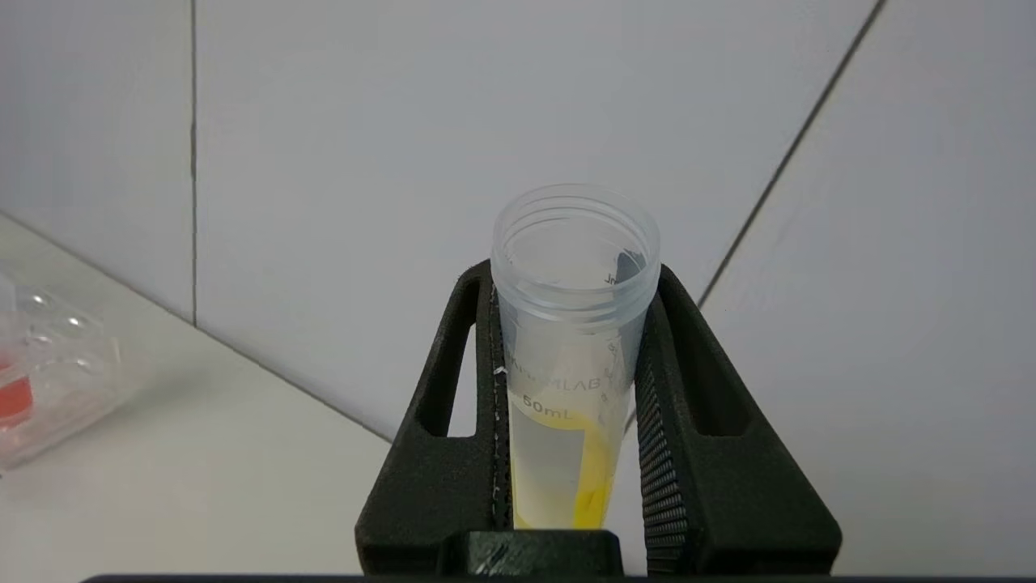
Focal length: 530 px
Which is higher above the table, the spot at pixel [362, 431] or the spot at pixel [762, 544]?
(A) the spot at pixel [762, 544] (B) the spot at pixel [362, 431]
A
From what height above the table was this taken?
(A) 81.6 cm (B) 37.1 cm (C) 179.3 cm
B
